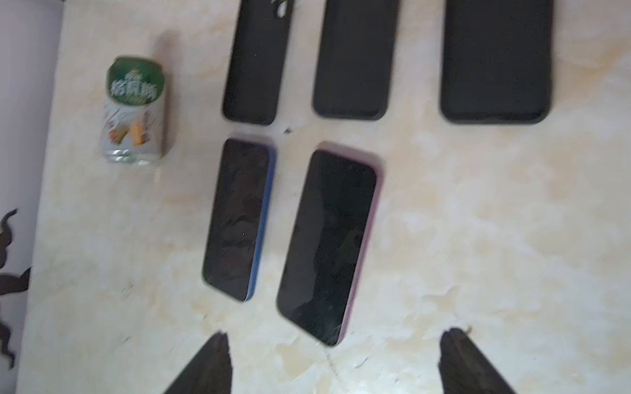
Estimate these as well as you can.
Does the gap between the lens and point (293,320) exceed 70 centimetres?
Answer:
no
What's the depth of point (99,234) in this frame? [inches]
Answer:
21.0 inches
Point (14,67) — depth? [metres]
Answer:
0.658 metres
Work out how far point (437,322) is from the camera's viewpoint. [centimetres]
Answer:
27.0 centimetres
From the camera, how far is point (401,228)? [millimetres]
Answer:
286 millimetres
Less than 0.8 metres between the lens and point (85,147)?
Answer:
yes
